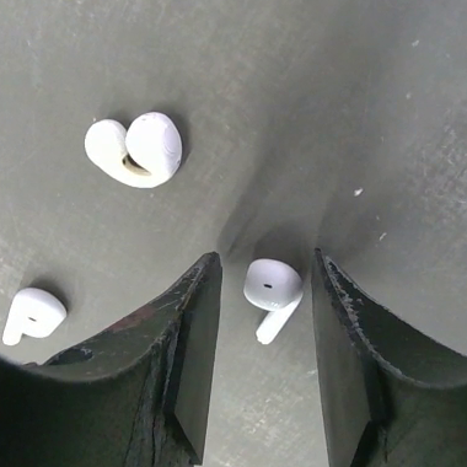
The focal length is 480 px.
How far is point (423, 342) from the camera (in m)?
0.083
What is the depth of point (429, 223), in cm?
14.1
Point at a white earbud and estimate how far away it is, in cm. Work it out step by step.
Pixel: (37, 312)
Edges: (8, 312), (57, 326)
Size in pixels = √((57 − 8)² + (326 − 312)²) = 51 px
Actual size ≈ 1.7 cm
Distance from the camera = focal length × actual size ÷ size in pixels = 480 × 1.7 ÷ 51 = 16.0 cm
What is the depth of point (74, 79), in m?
0.143
